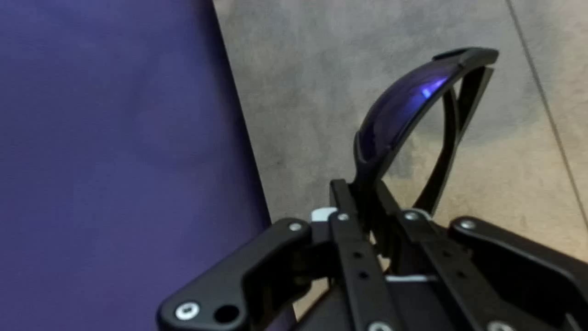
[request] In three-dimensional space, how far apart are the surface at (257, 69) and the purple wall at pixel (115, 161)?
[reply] 0.153 m
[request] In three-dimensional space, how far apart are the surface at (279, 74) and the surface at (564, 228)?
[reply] 0.251 m
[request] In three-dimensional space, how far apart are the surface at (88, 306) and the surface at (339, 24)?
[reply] 0.285 m
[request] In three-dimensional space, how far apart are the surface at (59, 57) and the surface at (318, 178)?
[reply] 0.216 m
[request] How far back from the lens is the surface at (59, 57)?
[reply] 0.236 m
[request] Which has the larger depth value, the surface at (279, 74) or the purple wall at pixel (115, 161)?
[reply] the surface at (279, 74)
